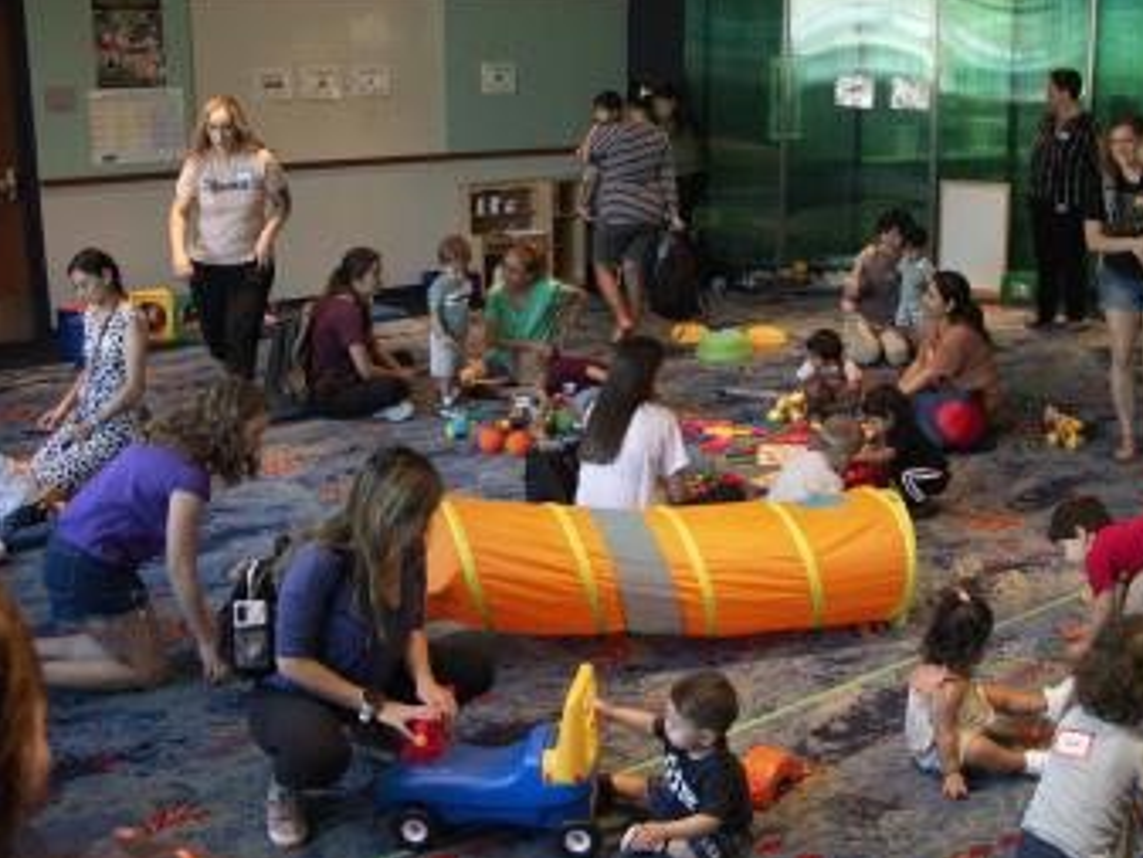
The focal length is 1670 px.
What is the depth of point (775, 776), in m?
4.50
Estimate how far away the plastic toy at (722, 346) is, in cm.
958.2
